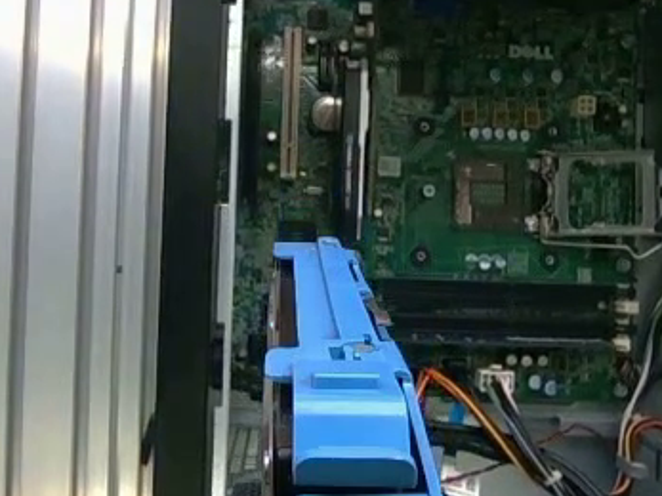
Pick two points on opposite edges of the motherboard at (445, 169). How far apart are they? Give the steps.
Physical span ≈ 20.4 cm
Edges: (436, 364), (454, 10)
Span in the image = √((454 - 436)² + (364 - 10)²) = 354 px
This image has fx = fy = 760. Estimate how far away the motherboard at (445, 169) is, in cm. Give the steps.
Distance from the camera = focal length × physical span / span in the image = 760 × 20.4 / 354 = 43.8 cm
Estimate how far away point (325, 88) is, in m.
0.433
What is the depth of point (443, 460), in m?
0.387
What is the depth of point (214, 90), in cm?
28.1
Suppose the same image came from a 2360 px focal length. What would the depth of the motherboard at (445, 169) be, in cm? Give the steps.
Distance from the camera = focal length × physical span / span in the image = 2360 × 20.4 / 354 = 136.0 cm
